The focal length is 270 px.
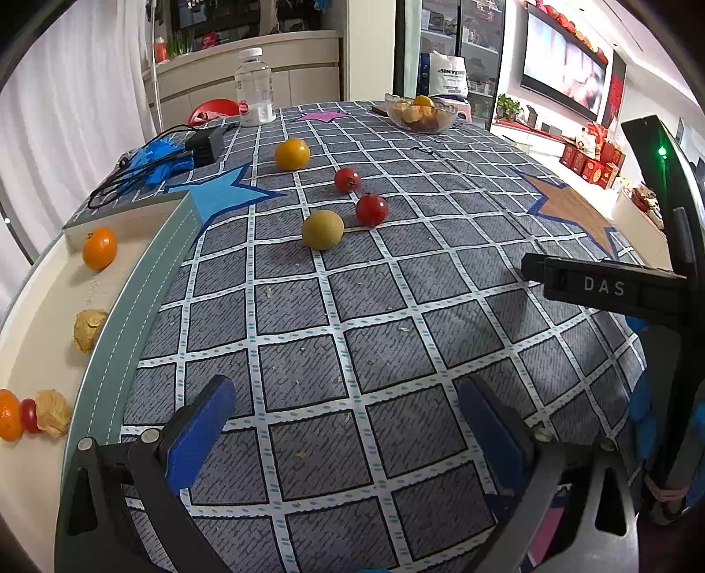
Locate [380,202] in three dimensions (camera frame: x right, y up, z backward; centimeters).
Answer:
(2.5, 6.9, -17.9)

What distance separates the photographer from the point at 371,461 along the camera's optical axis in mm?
94

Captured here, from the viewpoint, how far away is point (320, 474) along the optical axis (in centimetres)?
9.0

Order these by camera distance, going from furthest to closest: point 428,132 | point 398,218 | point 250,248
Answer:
point 428,132 → point 398,218 → point 250,248

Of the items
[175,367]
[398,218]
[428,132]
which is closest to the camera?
[175,367]

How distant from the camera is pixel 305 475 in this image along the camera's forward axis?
9.0cm

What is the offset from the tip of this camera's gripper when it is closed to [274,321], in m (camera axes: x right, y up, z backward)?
(-0.036, 0.024, -0.006)

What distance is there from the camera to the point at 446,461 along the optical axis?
0.092m

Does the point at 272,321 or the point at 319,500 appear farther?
the point at 272,321

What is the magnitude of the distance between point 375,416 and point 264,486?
2.18 inches

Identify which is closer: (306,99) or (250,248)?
(250,248)

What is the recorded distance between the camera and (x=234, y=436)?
99mm

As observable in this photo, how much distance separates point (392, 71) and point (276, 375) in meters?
1.664

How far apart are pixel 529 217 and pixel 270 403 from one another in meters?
0.264

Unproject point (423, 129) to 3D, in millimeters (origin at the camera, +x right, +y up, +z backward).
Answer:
(122, 267, -350)

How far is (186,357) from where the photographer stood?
0.401ft

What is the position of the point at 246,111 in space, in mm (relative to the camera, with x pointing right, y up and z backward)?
(-181, 344, -381)

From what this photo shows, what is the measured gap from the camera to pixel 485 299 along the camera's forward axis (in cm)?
14.5

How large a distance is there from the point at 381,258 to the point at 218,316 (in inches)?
4.01

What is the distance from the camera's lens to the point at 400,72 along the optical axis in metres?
1.108

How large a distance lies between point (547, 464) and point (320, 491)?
80mm

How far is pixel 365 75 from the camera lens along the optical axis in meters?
1.090

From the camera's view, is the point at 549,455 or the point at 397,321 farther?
the point at 397,321

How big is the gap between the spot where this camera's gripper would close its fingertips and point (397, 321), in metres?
0.036

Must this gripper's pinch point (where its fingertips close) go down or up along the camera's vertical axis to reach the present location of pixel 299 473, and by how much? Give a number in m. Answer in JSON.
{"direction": "down", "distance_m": 0.033}

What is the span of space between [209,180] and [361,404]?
0.277m

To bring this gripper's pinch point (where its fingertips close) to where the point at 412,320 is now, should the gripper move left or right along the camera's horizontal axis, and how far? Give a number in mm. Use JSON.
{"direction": "right", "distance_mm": 35}
